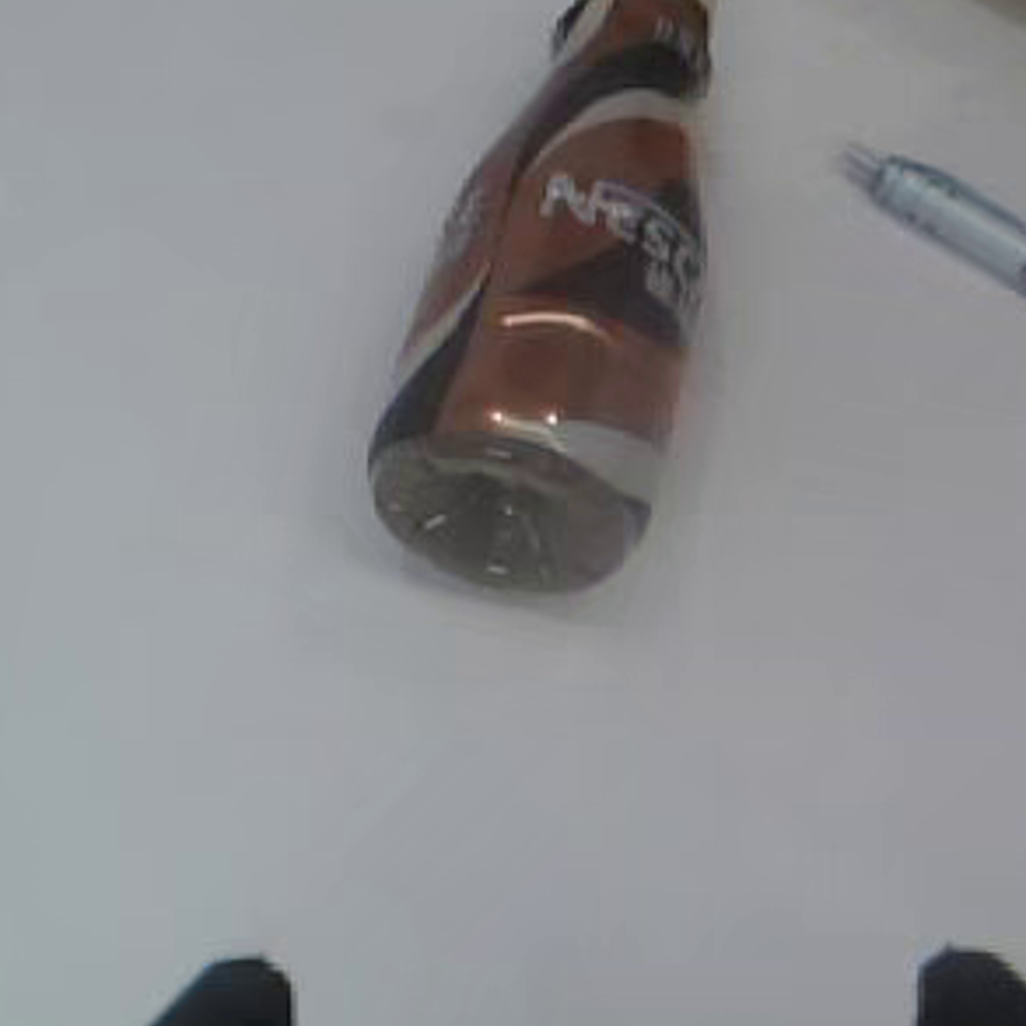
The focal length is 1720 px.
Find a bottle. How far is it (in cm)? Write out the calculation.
Position in the image: (541, 369)
Opposite edges: (448, 216), (697, 299)
Span in pixels = sqrt((697 - 448)^2 + (299 - 216)^2) = 262 px
Real span: about 5.5 cm
Depth = focal length * real span / span in pixels = 1720 * 5.5 / 262 = 36.1 cm
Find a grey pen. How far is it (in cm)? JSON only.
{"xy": [929, 201], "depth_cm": 41.6}
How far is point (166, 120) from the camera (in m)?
0.423
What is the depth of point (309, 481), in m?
0.381
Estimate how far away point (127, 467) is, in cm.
38.0
